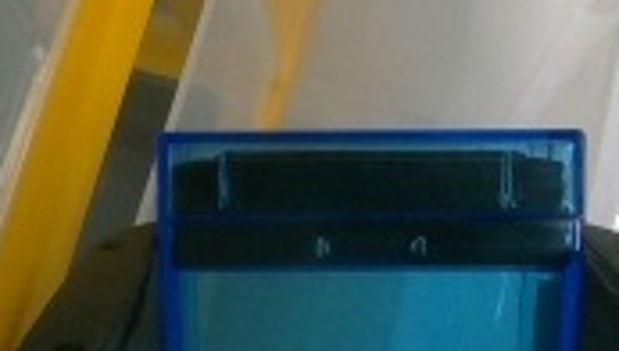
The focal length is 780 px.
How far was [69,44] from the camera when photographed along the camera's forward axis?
0.115 meters

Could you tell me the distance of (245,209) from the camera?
77 mm

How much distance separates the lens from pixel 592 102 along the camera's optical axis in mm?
129

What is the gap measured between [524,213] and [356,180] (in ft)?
0.056

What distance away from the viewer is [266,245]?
0.077m

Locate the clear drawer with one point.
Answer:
(459, 34)

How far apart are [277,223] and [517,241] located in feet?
0.078

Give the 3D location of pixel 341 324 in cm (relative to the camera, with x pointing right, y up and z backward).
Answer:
(0.3, -1.5, -7.7)

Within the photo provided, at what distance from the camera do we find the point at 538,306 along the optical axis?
0.078 m

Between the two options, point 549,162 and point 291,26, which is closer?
point 549,162

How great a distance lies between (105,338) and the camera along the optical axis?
2.73 inches

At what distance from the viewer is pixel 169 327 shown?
78mm

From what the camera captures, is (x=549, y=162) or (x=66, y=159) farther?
(x=66, y=159)

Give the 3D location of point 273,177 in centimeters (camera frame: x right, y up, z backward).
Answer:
(-0.4, 0.0, -7.6)

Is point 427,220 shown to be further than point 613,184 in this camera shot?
No

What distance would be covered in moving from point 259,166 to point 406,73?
16.7 cm

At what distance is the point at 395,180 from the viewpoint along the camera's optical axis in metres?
0.076
